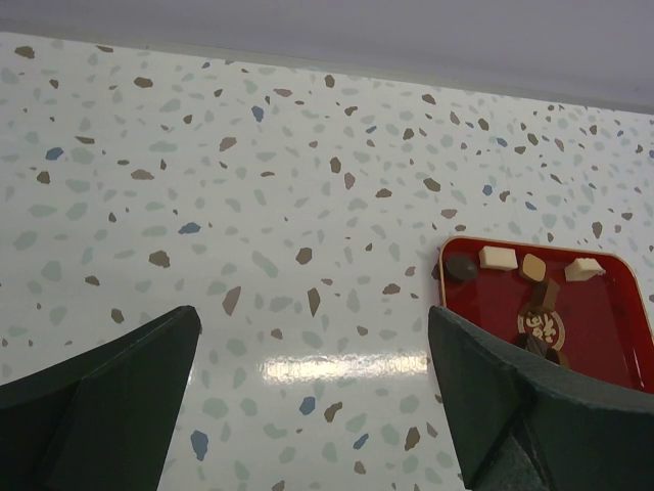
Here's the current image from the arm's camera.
If this photo were printed on thin paper and viewed from the printed side, on which side would the red tray at (598, 326) be: right or left?
[A] right
[B] left

A

If the red tray at (598, 326) were pushed to the left in the image, would it end up nearer the photo's centre?
[A] no
[B] yes

B

